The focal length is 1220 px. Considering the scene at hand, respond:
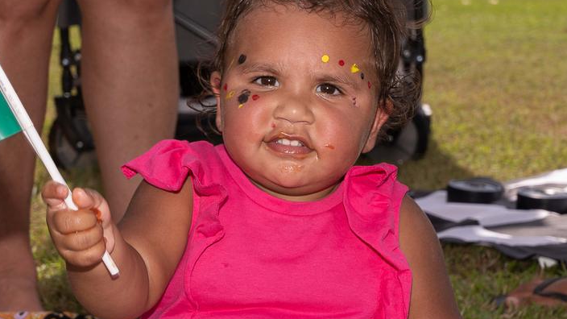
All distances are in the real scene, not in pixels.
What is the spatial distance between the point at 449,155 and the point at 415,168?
444 millimetres

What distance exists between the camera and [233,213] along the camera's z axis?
1.89 metres

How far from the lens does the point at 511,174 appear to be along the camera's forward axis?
5286 mm

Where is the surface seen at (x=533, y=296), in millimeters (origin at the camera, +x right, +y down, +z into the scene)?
(640, 350, 3146)

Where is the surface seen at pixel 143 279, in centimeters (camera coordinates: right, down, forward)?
(-21, 18, 178)

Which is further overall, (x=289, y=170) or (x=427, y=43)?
(x=427, y=43)

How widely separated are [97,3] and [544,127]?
3863mm

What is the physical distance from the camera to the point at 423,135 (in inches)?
212

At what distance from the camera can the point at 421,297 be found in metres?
1.92

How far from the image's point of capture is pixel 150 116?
10.0 feet

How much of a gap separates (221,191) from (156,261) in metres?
0.15

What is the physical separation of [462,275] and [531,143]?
256 centimetres

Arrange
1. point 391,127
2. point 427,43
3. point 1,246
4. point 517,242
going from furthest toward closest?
1. point 427,43
2. point 517,242
3. point 1,246
4. point 391,127

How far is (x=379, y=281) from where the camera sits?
6.21ft

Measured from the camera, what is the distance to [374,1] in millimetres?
1977

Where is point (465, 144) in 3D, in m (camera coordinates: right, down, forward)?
(0.87, -0.07, 5.88)

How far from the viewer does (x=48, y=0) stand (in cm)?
286

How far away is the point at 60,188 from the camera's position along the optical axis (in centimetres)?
157

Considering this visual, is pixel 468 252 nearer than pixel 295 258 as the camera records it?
No

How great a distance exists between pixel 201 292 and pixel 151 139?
1259 mm

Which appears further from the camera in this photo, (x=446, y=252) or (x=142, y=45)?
(x=446, y=252)

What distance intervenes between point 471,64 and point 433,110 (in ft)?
7.88

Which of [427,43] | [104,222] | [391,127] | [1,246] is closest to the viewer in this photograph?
[104,222]
